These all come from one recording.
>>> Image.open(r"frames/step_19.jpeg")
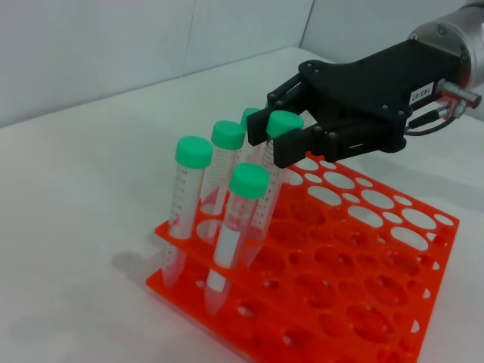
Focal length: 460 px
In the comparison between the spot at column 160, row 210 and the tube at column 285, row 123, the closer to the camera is the tube at column 285, row 123.
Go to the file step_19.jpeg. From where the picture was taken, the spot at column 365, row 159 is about 559 millimeters away.
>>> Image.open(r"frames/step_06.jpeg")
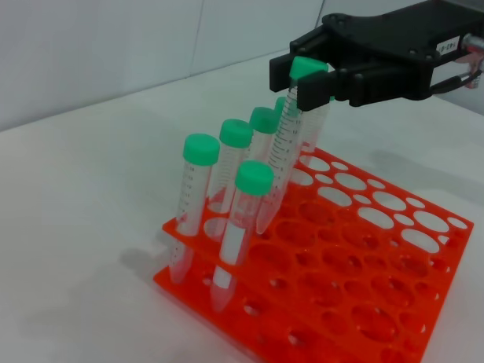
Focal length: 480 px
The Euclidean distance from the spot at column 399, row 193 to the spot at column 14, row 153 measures 331 millimeters.
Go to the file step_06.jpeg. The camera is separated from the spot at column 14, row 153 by 399 millimeters.
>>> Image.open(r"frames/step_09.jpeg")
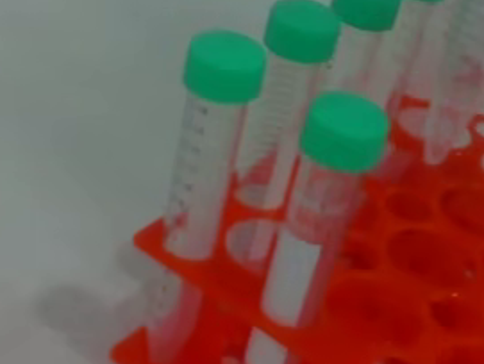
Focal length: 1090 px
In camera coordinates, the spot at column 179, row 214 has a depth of 292 millimeters.
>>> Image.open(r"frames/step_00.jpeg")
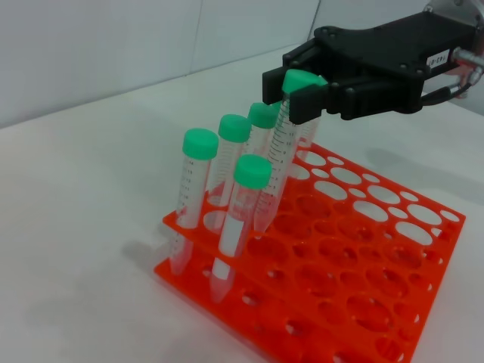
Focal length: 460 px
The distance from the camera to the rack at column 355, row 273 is 296 millimeters.
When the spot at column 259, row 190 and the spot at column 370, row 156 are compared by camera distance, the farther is the spot at column 370, row 156.
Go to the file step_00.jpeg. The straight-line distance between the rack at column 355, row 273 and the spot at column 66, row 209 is 213 millimeters.
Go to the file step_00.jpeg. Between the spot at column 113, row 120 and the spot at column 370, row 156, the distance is 301 millimeters.
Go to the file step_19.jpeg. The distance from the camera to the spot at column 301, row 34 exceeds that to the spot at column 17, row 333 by 701 millimeters.
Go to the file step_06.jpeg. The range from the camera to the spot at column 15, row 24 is 396 millimeters.
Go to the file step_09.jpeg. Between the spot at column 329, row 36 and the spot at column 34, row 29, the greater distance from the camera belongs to the spot at column 34, row 29.
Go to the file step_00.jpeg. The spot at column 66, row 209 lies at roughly 346 millimeters from the camera.
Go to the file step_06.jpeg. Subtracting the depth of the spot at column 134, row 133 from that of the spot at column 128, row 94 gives 81 millimeters.
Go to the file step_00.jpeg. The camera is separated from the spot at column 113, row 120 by 476 millimeters.
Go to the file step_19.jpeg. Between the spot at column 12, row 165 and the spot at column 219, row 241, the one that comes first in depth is the spot at column 219, row 241.
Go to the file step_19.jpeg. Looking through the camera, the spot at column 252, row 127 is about 296 millimeters away.
